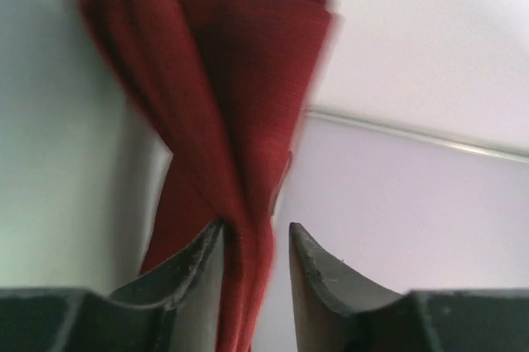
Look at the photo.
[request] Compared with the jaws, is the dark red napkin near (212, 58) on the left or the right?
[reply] Left
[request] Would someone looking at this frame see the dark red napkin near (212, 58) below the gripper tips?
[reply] No
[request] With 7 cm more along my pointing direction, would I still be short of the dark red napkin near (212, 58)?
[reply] No
